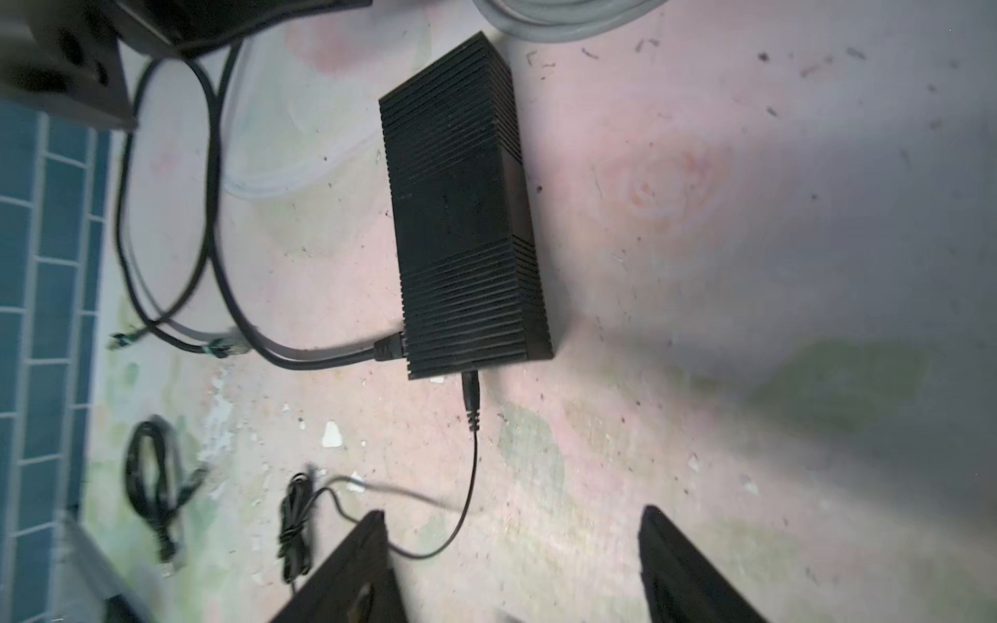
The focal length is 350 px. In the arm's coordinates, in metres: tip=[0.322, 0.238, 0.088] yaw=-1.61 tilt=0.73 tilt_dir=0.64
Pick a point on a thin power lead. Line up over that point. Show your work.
Thin power lead: at (470, 393)
Going straight down, the gripper lands at: (582, 457)
Gap right in the image ≈ -0.047 m
Gap up in the image ≈ 0.026 m
Image right, in the arm's axes = (cos(yaw), sin(yaw)) = (cos(-1.61), sin(-1.61)) = (-0.039, -0.999)
Image up, in the arm's axes = (-sin(yaw), cos(yaw)) = (0.999, -0.039)
Move = gap right · image right + gap up · image up = -0.047 · (-0.039, -0.999) + 0.026 · (0.999, -0.039) = (0.028, 0.046) m
New position = tip + move = (0.322, 0.238) + (0.028, 0.046) = (0.350, 0.284) m
Distance to move = √(0.028² + 0.046²) = 0.054 m
Lined up before moving (within 0.02 m)? 0.054 ≥ 0.02, so no
